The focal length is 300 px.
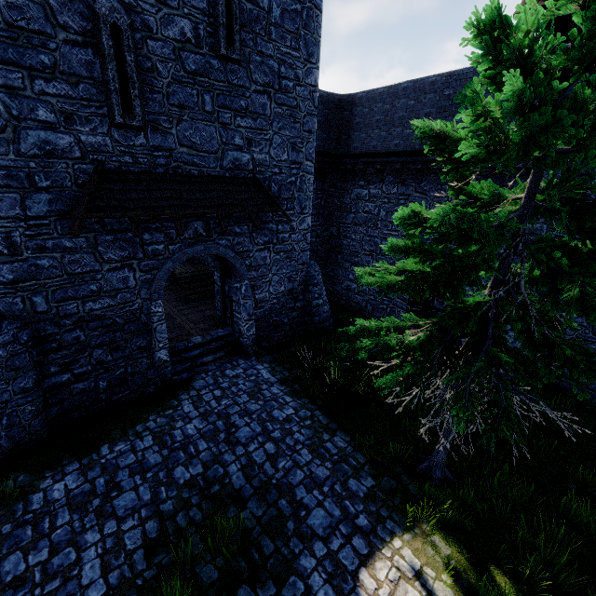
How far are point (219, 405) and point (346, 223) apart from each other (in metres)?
11.6

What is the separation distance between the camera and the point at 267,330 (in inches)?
483

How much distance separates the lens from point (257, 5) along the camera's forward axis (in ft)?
27.8

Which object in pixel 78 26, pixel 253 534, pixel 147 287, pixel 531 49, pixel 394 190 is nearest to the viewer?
pixel 531 49

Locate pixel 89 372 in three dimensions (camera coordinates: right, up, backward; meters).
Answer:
(-5.71, -2.06, -8.18)

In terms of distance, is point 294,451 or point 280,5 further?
point 280,5

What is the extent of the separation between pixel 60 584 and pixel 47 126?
8596 mm

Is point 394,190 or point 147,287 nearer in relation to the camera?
point 147,287

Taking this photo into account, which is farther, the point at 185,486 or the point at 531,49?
the point at 185,486

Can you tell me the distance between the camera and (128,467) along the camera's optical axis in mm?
6746

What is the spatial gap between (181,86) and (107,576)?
416 inches

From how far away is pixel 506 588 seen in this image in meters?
4.93

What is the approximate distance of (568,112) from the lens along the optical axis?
14.0 ft

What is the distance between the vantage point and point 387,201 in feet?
46.7

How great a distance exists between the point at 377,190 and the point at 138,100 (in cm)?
1066

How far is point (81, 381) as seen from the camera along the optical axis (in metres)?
8.07

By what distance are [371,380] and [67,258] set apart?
9.05 meters

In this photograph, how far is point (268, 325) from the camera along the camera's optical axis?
40.2 feet

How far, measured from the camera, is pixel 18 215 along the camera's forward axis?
6.54 meters

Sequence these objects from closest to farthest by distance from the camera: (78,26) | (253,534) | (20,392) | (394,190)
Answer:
(253,534)
(78,26)
(20,392)
(394,190)

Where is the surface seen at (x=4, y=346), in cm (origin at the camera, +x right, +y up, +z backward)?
(-668, -111, -677)

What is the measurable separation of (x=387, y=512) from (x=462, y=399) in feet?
12.1

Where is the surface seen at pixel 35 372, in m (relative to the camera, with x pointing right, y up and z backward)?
(-6.42, -1.81, -7.30)
